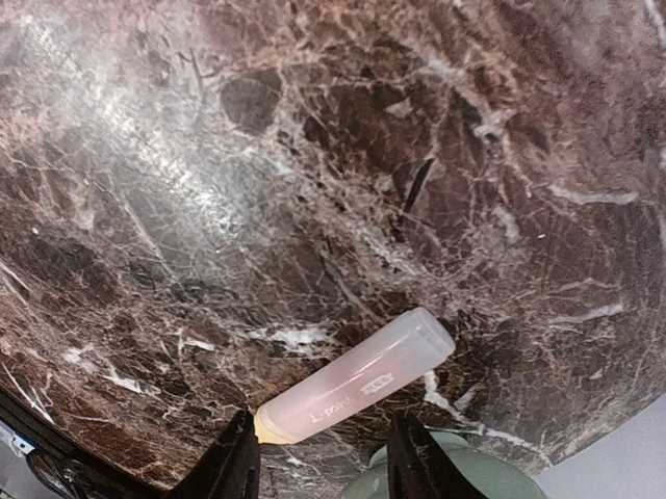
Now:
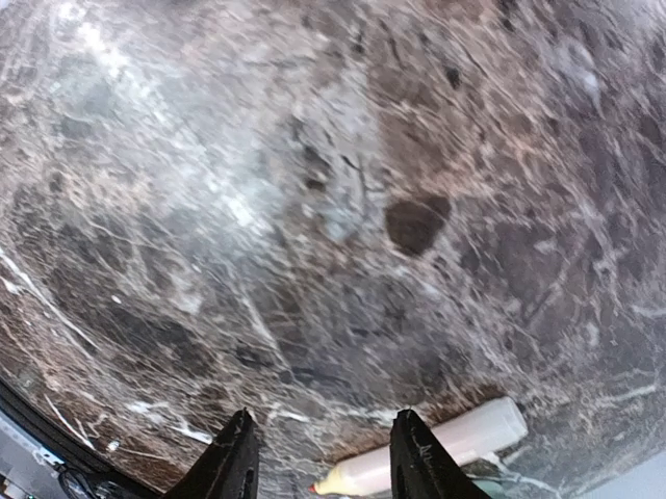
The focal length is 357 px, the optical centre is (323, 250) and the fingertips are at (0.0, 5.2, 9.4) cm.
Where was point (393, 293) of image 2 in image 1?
[248, 178]
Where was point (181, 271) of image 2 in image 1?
[76, 188]
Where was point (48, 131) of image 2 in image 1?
out of view
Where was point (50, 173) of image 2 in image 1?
out of view
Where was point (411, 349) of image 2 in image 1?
[285, 244]
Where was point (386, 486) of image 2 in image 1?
[308, 430]
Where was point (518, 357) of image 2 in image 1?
[417, 252]
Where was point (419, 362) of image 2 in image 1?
[300, 261]
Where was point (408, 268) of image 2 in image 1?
[255, 148]
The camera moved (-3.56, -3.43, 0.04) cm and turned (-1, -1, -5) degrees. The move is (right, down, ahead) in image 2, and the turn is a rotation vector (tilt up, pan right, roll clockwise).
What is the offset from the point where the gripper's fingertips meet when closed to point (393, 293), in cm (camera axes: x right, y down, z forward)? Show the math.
In image 1: (248, 178)
Lens distortion: small
With the camera's turn undone = (248, 178) rotated by (1, 1, 5) degrees = (261, 166)
Parallax in x = 261 - 393 = -132 px
Pixels from centre = 261 - 323 = -62 px
Depth = (focal length * move right - pixels from centre * move ahead) / parallax = (357 * (-3.56) - (-62) * 0.04) / (-132) = (-1270.92 - (-2.48)) / (-132) = -1268.44 / (-132) = 9.6 cm
Right of the camera = (x - centre x) * depth / focal length = (393 - 323) * 9.6 / 357 = 1.9 cm
Down from the camera = (y - centre y) * depth / focal length = (293 - 250) * 9.6 / 357 = 1.2 cm
From the fingertips = (right, down, depth) - fingertips = (1.9, 1.2, 9.6) - (0.0, 5.2, 9.4) = (1.9, -4.0, 0.2) cm
Between the fingers? no
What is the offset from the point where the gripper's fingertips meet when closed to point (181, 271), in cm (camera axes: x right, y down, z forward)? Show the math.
In image 1: (76, 188)
Lens distortion: too large to triangulate
Estimated depth: about 9.5 cm
Right of the camera: about -4.0 cm
Down from the camera: about 0.6 cm
From the fingertips = (right, down, depth) - fingertips = (-4.0, 0.6, 9.5) - (0.0, 5.2, 9.4) = (-4.0, -4.6, 0.1) cm
Between the fingers? no
